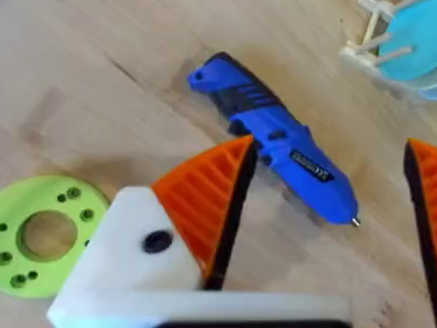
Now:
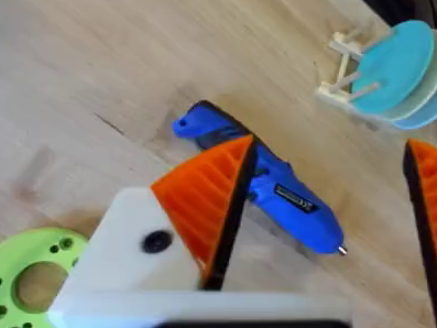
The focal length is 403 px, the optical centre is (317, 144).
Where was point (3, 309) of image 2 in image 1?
[8, 256]
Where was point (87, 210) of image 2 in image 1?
[96, 159]
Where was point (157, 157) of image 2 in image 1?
[171, 110]
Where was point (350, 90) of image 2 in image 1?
[377, 54]
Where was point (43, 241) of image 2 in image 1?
[50, 189]
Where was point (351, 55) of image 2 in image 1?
[381, 15]
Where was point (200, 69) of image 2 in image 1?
[221, 18]
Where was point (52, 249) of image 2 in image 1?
[59, 198]
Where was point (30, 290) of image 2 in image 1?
[36, 237]
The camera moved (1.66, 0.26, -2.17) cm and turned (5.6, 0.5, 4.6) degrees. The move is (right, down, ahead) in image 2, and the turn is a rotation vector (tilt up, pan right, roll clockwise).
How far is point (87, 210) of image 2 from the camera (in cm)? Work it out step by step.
Same point in image 1: (96, 159)
Lens distortion: small
Corrected for the turn = (96, 159) rotated by (-5.6, -0.5, -4.6) degrees = (93, 217)
Parallax in y = 217 − 210 = 7 px, too small to triangulate
Depth by eye ≈ 34.7 cm
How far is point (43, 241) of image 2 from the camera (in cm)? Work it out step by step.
Same point in image 1: (50, 189)
Lens distortion: small
Corrected for the turn = (50, 189) rotated by (-5.6, -0.5, -4.6) degrees = (46, 252)
Parallax in y = 252 − 241 = 11 px
Pixels from centre = 252 − 144 = 108 px
Depth = (focal length × move down − pixels from centre × move ahead) / parallax = (403 × 0.26 − 108 × (-2.17)) / 11 = (104.78 − (-234.36)) / 11 = 339.14 / 11 = 30.8 cm
